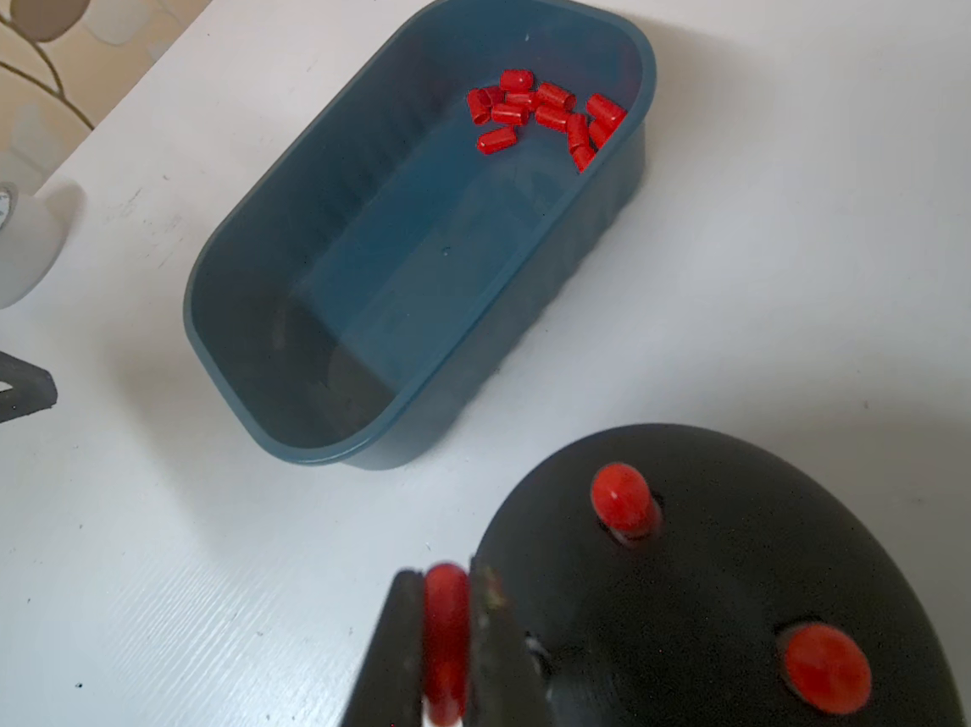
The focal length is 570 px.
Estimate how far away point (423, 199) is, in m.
0.359
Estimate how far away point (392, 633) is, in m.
0.080
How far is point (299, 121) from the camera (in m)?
0.456
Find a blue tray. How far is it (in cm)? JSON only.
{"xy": [391, 256], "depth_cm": 34.9}
